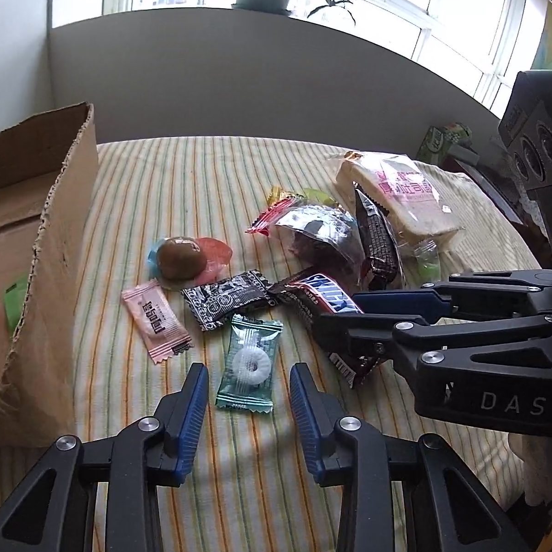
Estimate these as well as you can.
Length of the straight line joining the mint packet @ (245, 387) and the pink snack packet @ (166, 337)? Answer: 1.7 inches
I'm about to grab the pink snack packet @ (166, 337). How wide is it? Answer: 0.8 inches
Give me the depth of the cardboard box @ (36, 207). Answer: 6.7 inches
